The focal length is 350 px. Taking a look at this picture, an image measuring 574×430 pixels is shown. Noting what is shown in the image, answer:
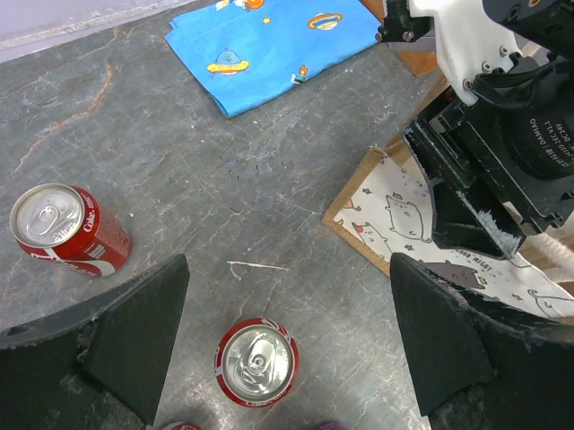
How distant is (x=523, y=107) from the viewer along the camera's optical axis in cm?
17.1

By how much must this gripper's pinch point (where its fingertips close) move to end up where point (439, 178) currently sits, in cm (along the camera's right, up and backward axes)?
(9.1, 4.1, -6.3)

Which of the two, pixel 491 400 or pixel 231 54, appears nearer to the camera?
pixel 491 400

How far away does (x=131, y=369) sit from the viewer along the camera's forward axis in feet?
0.318

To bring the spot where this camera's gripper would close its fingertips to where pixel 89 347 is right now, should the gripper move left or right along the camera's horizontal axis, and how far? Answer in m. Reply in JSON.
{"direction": "left", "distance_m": 0.043}

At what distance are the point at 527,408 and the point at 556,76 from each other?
15.9 cm

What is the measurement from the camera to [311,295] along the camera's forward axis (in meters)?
0.389

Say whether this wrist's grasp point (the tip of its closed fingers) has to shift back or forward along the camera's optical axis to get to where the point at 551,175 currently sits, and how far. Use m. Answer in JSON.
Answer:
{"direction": "forward", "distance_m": 0.028}

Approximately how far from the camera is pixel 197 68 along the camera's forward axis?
1.530 ft

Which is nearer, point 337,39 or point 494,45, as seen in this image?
point 494,45

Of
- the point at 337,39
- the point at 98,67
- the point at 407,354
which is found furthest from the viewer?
the point at 337,39

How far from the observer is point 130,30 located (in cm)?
47.9

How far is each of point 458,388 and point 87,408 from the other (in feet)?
0.288

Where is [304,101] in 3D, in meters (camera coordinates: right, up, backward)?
(0.016, 0.153, -0.476)

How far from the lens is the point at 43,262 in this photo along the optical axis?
36.4 centimetres

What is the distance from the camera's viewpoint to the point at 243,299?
14.89 inches

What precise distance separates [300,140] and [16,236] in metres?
0.313

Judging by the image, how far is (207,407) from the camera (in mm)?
339

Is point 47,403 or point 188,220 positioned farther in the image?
point 188,220

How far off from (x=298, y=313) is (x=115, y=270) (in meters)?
0.198

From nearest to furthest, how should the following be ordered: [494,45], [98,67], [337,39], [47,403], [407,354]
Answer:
[47,403] → [407,354] → [494,45] → [98,67] → [337,39]

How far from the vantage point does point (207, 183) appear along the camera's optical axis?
41.8 cm

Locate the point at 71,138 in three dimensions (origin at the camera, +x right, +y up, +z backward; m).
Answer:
(-0.265, 0.091, -0.415)

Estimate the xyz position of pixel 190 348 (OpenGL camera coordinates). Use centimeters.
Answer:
(-10.4, -13.7, -35.5)

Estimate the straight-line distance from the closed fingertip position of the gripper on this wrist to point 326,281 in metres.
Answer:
0.257

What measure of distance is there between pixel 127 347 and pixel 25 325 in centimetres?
2.5

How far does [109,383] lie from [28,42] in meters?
0.534
